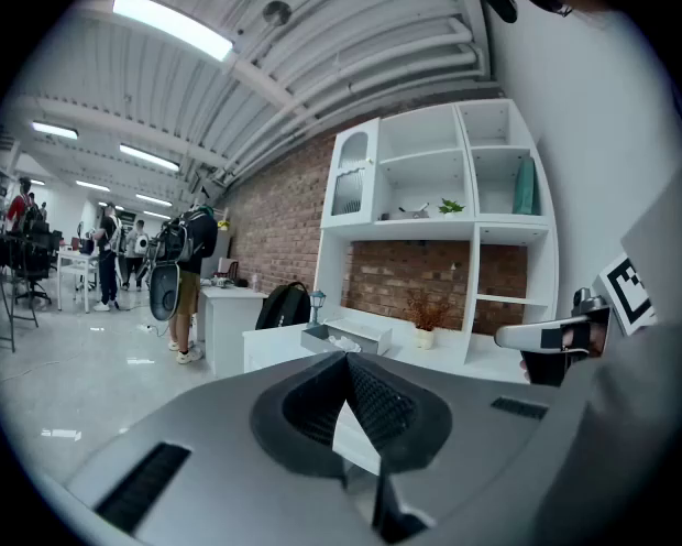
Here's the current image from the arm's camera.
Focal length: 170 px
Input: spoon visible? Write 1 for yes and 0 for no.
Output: 0
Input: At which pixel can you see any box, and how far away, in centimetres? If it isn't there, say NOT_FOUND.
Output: (343, 341), 56.7cm
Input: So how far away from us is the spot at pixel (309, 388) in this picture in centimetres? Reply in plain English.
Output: The spot at pixel (309, 388) sits about 7.2cm away.
